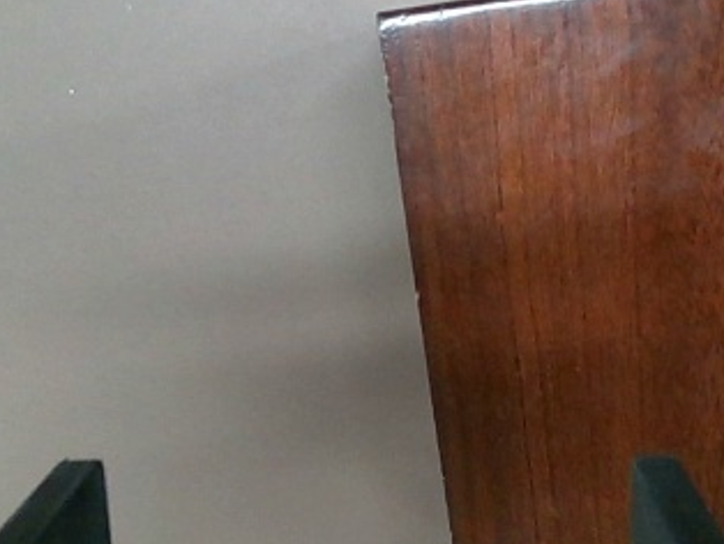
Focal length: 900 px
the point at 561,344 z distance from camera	36 centimeters
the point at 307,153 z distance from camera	56 centimeters
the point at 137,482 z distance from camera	61 centimeters
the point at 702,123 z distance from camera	34 centimeters
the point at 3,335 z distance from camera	59 centimeters
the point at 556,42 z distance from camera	34 centimeters
